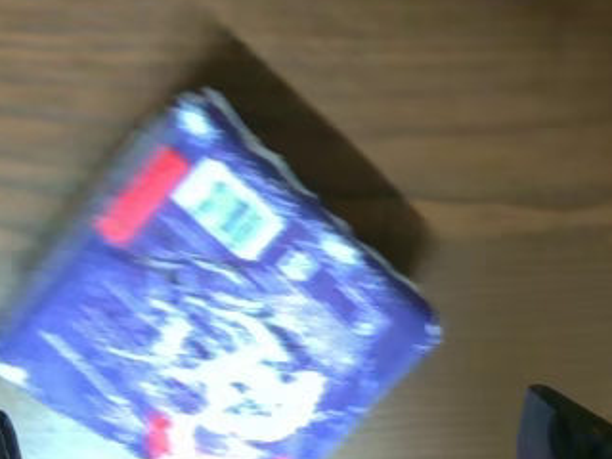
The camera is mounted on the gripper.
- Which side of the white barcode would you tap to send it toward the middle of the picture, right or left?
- left
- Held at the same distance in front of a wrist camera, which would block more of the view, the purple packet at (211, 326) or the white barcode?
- the purple packet
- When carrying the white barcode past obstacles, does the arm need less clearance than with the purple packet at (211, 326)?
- yes
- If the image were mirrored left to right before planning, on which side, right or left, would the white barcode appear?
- right
